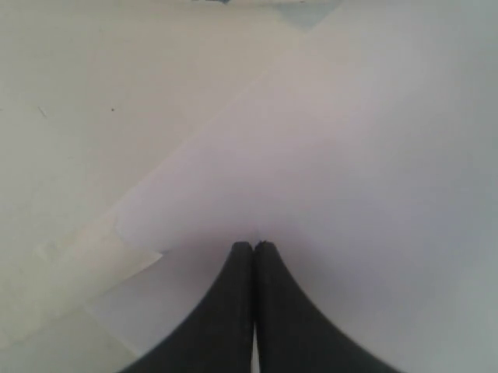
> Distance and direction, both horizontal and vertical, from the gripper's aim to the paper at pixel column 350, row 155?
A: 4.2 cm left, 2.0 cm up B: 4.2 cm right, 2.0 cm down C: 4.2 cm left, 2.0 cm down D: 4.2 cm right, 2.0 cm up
D
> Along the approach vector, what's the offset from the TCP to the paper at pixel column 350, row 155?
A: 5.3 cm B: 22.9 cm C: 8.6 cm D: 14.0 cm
A
